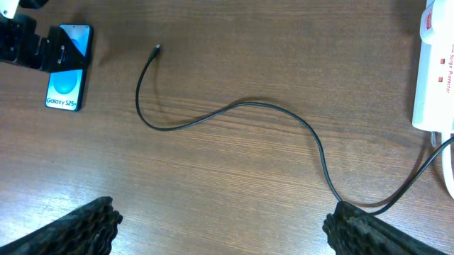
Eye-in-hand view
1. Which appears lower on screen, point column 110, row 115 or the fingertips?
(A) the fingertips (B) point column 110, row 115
A
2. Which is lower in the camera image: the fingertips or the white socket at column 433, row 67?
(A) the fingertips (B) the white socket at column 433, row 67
A
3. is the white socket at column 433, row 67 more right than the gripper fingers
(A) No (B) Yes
B
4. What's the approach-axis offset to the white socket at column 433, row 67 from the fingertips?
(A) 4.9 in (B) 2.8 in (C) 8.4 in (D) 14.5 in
C
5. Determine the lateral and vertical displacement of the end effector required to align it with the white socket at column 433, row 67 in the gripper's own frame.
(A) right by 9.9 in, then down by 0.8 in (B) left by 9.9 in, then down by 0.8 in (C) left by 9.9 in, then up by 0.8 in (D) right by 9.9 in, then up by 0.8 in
D
